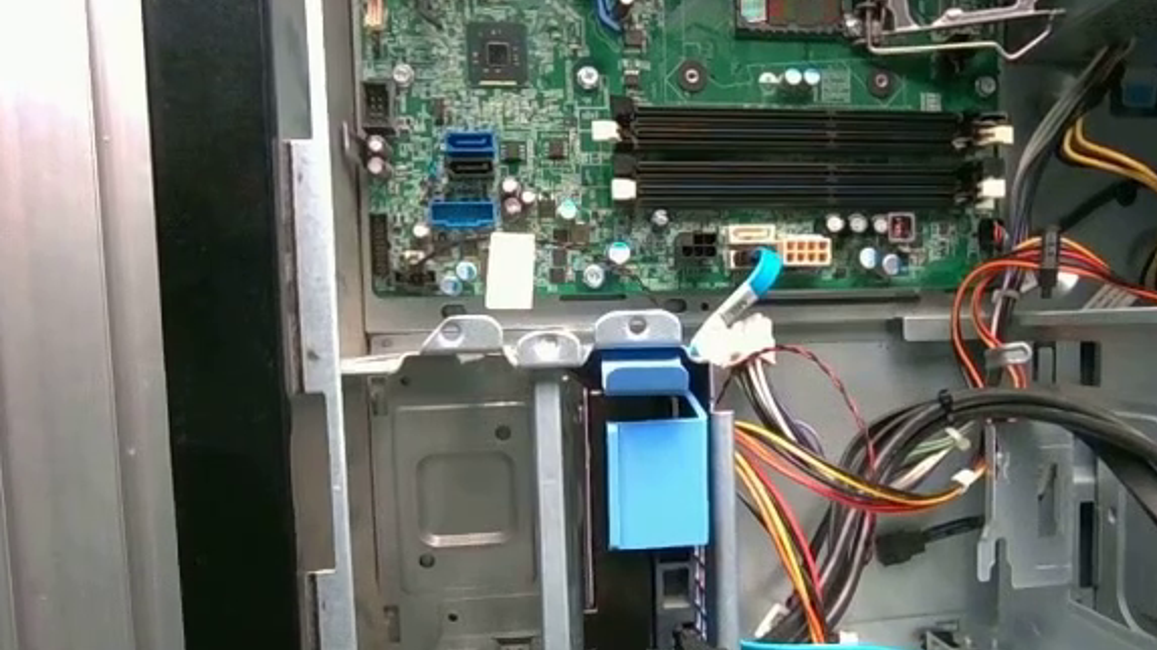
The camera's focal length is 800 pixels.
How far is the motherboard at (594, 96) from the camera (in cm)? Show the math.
Physical size ≈ 24.1 cm
Opposite edges: (360, 96), (994, 96)
Size in pixels = 994 - 360 = 634 px
Depth = focal length · physical size / size in pixels = 800 · 24.1 / 634 = 30.4 cm
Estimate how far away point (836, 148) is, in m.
0.30
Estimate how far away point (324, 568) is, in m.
0.14
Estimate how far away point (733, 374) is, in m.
0.31
